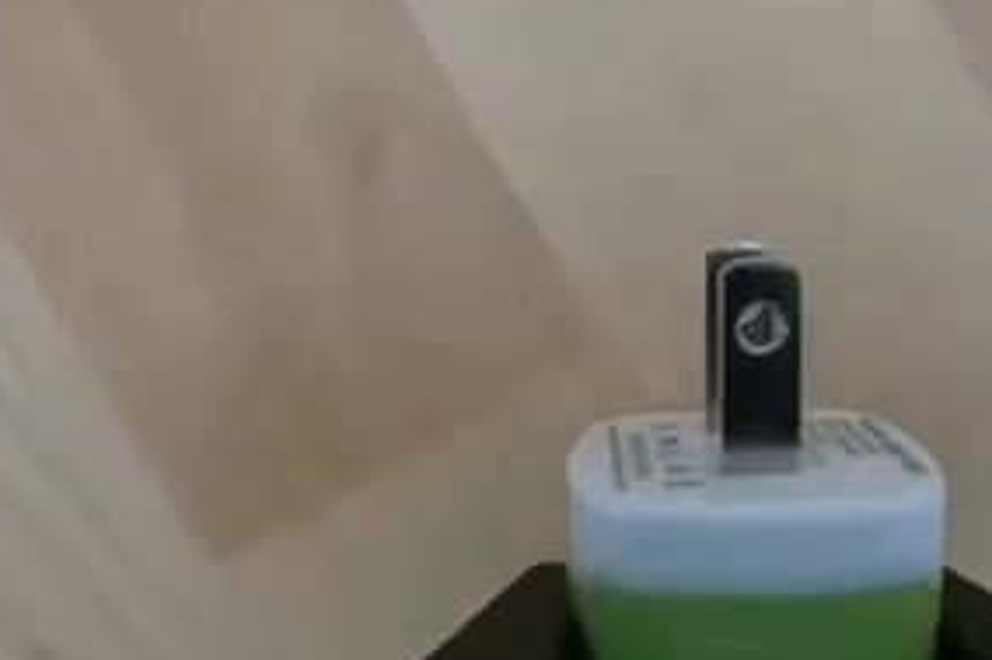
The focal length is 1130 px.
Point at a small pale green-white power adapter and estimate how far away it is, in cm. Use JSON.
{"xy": [756, 536], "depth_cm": 8.2}
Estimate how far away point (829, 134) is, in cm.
11.6
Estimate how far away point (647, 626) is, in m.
0.085
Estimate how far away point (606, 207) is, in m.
0.117
